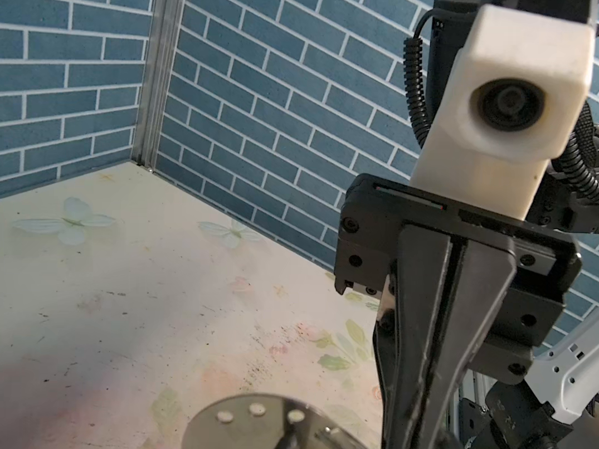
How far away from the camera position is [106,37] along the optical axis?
26.73 inches

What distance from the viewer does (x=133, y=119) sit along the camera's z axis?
2.696 ft

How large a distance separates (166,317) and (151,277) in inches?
3.03

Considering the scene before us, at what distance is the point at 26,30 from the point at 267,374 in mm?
527

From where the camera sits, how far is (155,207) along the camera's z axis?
723 mm

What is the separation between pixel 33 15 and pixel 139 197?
0.908 feet

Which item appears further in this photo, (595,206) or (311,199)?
(311,199)

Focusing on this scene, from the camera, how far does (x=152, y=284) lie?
0.57 meters

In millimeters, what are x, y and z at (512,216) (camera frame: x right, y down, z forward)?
(87, -2, 140)

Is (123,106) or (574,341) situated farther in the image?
(123,106)

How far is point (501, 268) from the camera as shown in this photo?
0.12 meters

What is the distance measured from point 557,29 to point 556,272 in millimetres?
89

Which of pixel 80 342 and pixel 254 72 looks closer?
pixel 80 342

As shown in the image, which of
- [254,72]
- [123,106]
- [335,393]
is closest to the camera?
[335,393]

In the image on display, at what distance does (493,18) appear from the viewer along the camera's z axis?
0.09 m

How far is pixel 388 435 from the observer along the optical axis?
102 millimetres

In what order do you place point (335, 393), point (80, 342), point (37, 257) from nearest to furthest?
point (80, 342) → point (335, 393) → point (37, 257)

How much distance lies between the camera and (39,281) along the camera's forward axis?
1.703 ft

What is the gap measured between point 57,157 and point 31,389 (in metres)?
0.41

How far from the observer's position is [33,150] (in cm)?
66.2

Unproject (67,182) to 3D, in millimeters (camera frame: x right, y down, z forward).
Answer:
(-370, -63, 697)

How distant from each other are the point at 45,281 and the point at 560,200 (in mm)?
565

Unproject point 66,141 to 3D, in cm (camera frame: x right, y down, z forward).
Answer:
(-37.6, -12.9, 70.6)
